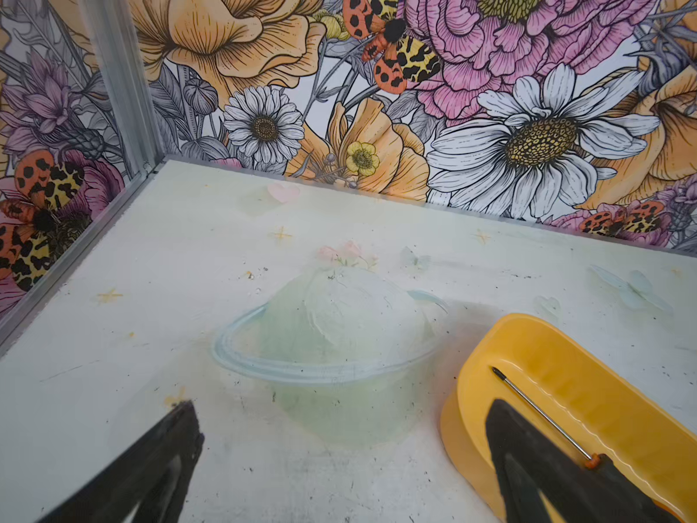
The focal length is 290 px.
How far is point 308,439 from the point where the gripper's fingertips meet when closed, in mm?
185

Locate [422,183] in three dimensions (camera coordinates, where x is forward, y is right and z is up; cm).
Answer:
(52.8, 13.4, 13.3)

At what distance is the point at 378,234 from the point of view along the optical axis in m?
0.45

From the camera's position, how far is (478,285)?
0.42 meters

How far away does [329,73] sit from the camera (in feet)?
1.37

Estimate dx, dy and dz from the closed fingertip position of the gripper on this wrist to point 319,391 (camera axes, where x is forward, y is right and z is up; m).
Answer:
(0.183, -0.026, -0.066)

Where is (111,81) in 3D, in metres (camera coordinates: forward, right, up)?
(0.395, -0.329, 0.233)

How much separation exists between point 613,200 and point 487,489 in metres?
0.56

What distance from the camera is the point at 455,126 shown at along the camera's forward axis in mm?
461

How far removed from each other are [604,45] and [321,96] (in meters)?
0.39

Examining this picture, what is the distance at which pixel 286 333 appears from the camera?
0.31m

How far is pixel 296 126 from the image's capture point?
0.47 meters

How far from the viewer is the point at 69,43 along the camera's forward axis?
0.33 m

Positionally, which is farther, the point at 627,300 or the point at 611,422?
the point at 627,300

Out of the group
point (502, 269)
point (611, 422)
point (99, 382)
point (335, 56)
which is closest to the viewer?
point (99, 382)

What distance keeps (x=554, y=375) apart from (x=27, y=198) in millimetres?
593

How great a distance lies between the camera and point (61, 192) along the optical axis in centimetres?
35.4

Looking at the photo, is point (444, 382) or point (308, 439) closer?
point (308, 439)

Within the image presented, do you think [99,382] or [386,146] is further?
[386,146]

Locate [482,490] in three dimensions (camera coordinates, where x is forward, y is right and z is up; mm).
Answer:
(236, 105, -167)

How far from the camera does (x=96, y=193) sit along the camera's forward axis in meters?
0.41

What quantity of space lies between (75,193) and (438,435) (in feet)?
1.66

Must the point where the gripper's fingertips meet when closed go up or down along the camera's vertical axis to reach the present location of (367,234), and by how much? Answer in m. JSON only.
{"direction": "up", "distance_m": 0.087}

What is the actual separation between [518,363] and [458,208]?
30.6 cm

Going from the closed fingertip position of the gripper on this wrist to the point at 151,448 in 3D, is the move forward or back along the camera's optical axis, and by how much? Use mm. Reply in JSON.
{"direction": "back", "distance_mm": 21}

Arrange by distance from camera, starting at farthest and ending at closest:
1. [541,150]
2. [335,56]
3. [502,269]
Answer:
[541,150]
[502,269]
[335,56]

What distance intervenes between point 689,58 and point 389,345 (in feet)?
1.79
